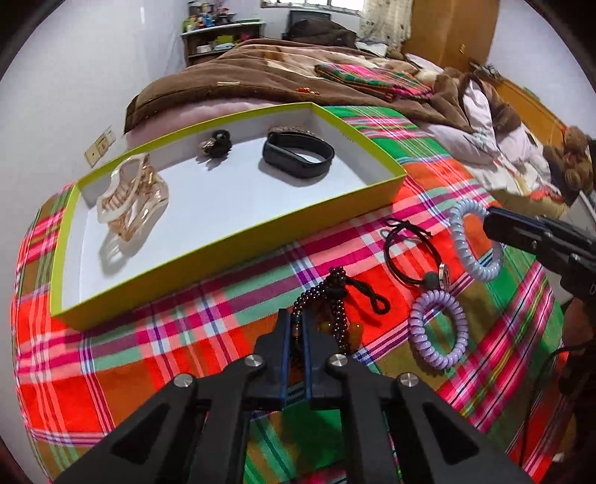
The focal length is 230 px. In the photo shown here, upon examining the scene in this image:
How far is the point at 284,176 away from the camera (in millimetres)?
189

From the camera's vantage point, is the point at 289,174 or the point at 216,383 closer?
the point at 216,383

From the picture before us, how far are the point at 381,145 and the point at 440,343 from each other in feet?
0.722

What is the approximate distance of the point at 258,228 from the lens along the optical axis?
0.122 meters

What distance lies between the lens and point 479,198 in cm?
20.4

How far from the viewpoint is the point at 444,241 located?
16.5 cm

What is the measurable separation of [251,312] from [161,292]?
5.7cm

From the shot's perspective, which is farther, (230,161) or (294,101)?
(294,101)

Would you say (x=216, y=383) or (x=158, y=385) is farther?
(x=158, y=385)

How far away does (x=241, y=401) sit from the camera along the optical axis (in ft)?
0.198

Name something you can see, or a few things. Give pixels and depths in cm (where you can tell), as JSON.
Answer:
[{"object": "yellow-rimmed tray", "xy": [376, 186], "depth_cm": 14.8}, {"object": "charm", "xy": [216, 143], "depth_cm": 19.2}, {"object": "pale blue coil hair tie", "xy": [471, 238]}, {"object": "black elastic hair tie", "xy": [410, 257]}, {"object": "black wristband", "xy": [298, 156], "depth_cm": 17.7}, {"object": "dark beaded bracelet", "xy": [335, 298]}]

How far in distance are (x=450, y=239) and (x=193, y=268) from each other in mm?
200

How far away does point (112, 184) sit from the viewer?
0.444 feet

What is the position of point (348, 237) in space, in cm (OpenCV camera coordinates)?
(3.9, -1.4, 16.1)

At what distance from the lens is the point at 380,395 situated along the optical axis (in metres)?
0.064

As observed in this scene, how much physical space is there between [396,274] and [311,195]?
0.292 feet

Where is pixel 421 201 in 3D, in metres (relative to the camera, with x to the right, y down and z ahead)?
(0.120, -0.052, 0.188)

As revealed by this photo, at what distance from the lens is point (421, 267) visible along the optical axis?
0.151 meters
